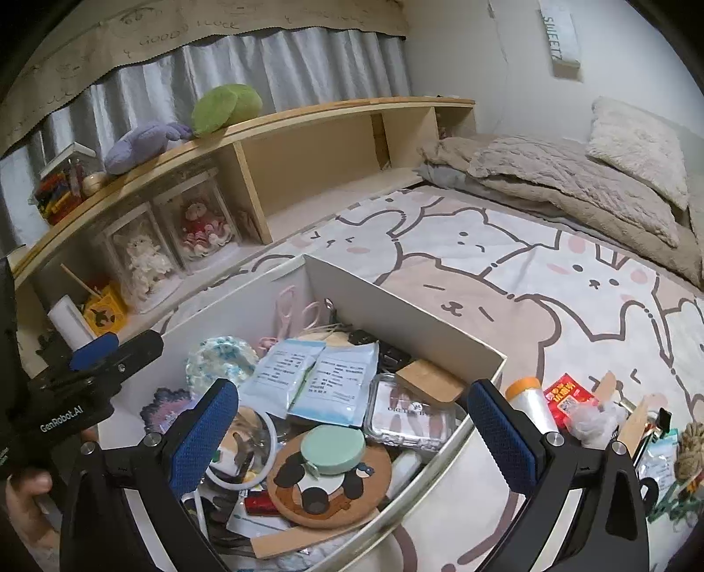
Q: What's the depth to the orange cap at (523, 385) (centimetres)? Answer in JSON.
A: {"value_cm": 23.1}
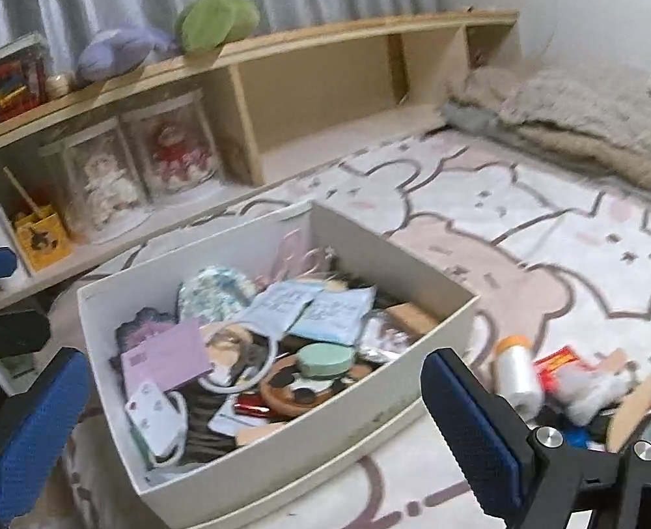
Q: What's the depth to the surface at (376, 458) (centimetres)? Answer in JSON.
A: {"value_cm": 33.0}
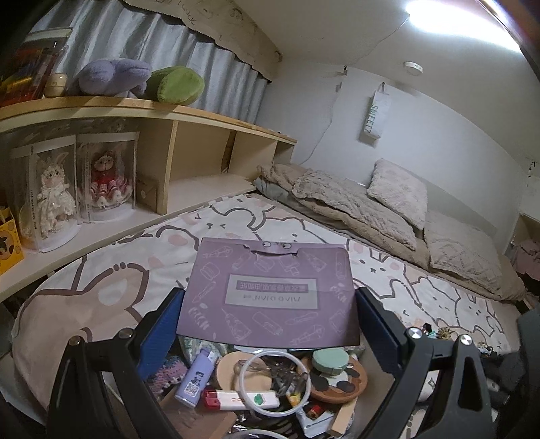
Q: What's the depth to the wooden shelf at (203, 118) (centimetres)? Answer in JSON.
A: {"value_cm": 46.7}
